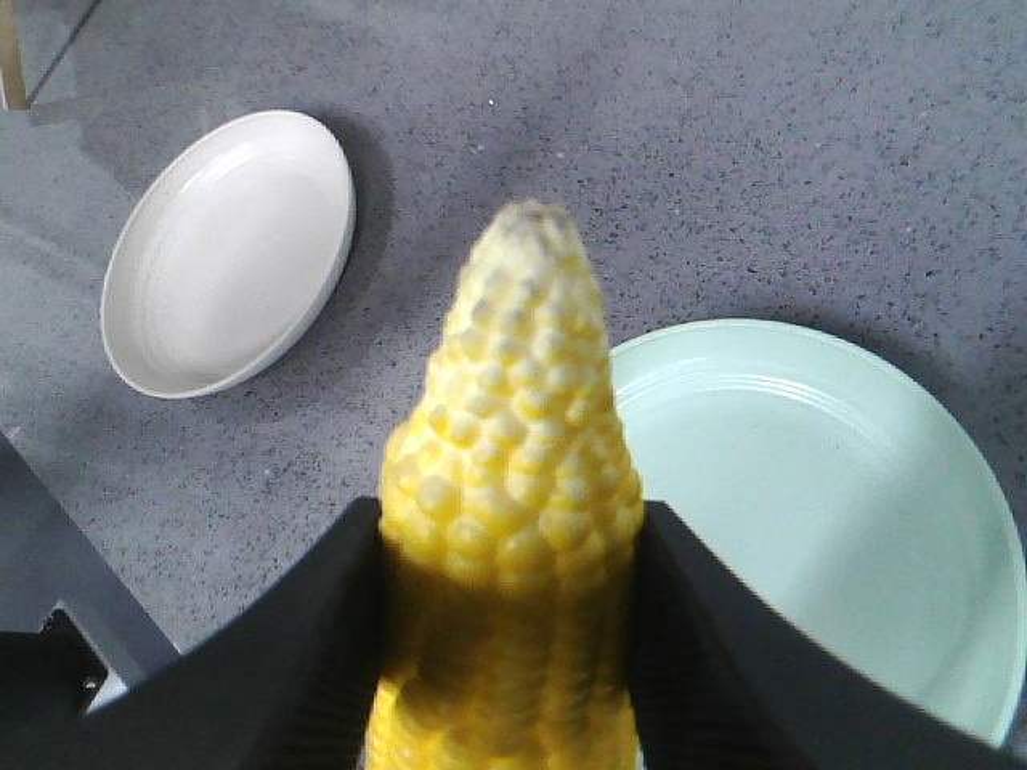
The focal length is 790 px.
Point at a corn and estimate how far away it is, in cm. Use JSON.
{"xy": [511, 493], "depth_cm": 9.8}
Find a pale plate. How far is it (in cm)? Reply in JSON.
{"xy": [233, 247], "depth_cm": 52.4}
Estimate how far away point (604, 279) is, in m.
0.39
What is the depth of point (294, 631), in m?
0.08
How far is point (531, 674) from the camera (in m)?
0.10
